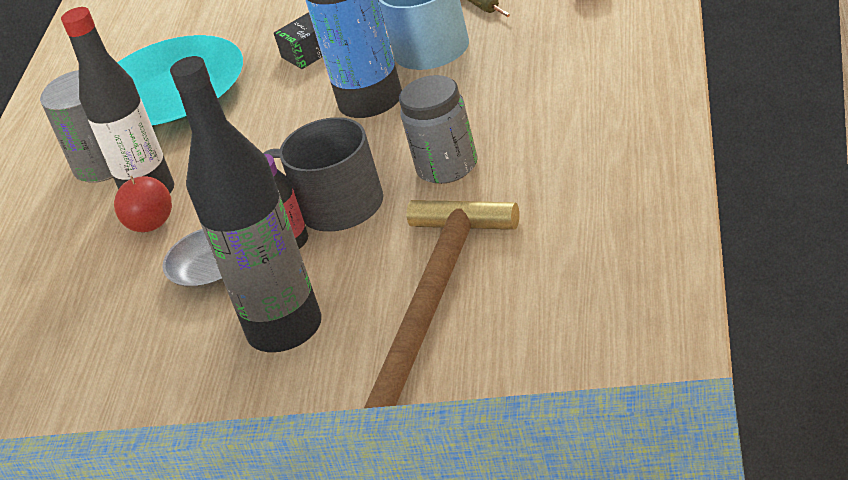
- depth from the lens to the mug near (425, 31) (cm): 173
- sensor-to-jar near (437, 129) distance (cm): 154
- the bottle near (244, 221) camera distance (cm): 134
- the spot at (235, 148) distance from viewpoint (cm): 132
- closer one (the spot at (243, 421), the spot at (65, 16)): spot at (243, 421)
